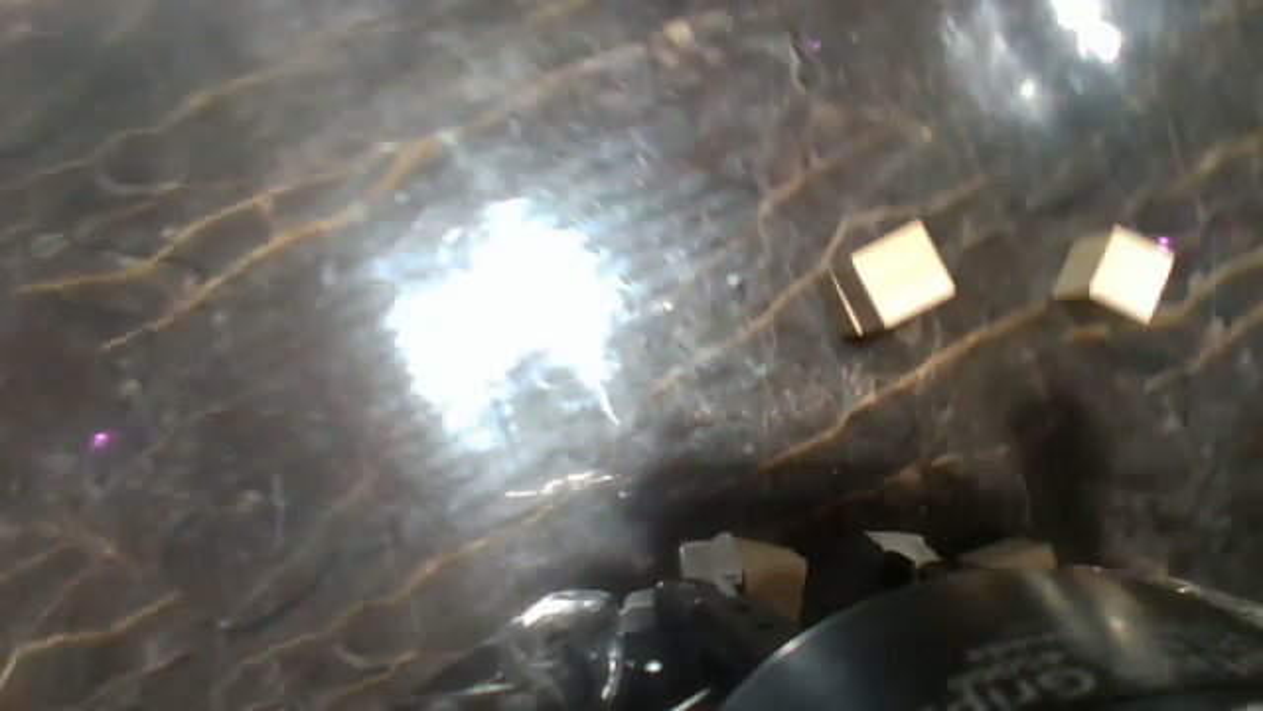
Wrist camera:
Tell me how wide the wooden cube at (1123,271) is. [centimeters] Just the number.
2.6
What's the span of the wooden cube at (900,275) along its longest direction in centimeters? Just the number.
3.1
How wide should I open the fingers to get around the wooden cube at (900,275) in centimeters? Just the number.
2.1
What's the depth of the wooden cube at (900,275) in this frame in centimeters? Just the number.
23.0
